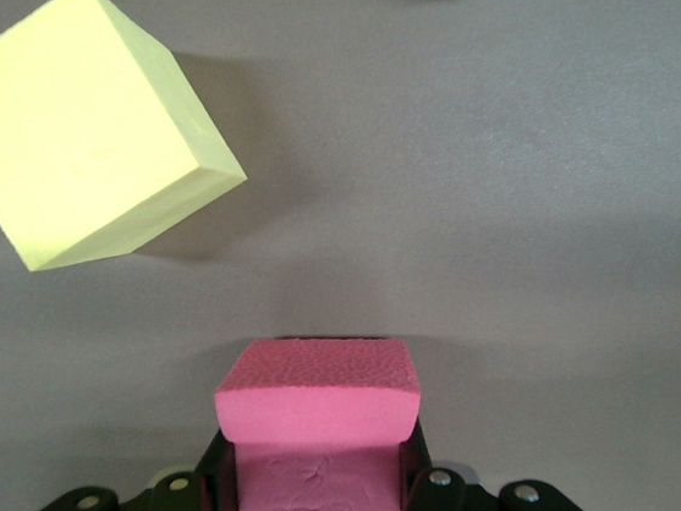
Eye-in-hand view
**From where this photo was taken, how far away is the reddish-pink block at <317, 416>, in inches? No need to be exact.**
around 5 in

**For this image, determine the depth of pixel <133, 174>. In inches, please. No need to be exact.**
around 5 in

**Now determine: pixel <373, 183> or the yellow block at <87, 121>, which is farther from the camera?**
pixel <373, 183>

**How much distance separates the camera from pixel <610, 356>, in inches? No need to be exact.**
around 8 in

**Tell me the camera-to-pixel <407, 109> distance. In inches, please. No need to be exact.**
around 8 in

